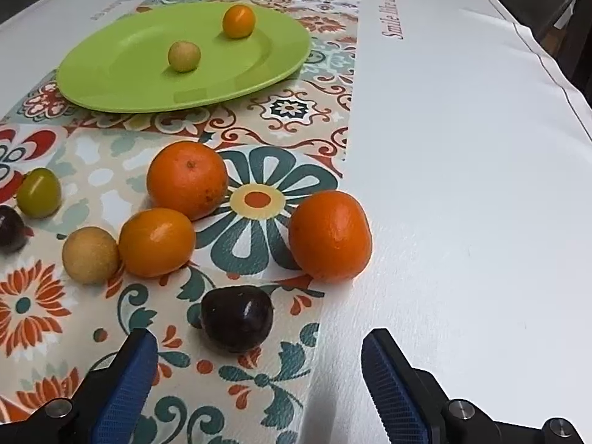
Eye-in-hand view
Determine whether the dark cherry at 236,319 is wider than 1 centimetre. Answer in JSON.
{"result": true}
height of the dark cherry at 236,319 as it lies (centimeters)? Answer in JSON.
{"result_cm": 2.2}
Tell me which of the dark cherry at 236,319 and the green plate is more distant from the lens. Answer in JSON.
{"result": "green plate"}
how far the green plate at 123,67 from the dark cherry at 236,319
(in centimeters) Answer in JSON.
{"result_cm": 25.9}
